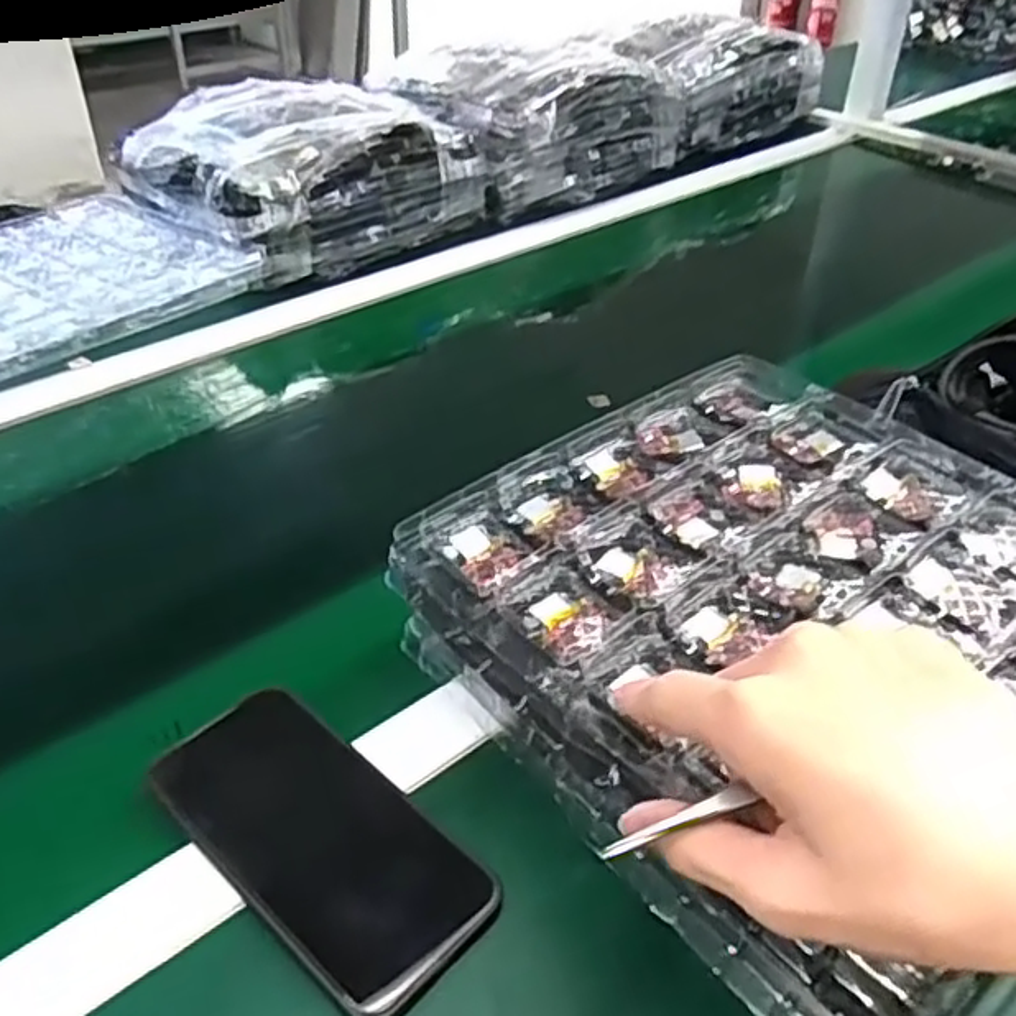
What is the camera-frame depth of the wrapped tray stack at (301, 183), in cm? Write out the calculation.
Opposite edges: (130, 196), (477, 149)
Actual size parallel to the image plane ≈ 35.8 cm
Apparent size = √((477 - 130)² + (196 - 149)²) = 350 px
Focal length ≈ 940 px
Depth = focal length · actual size / apparent size = 940 · 35.8 / 350 = 96.1 cm
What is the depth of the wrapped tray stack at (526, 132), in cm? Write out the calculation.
Opposite edges: (367, 81), (677, 156)
Actual size parallel to the image plane ≈ 37.1 cm
Apparent size = √((677 - 367)² + (156 - 81)²) = 319 px
Depth = focal length · actual size / apparent size = 940 · 37.1 / 319 = 109.3 cm
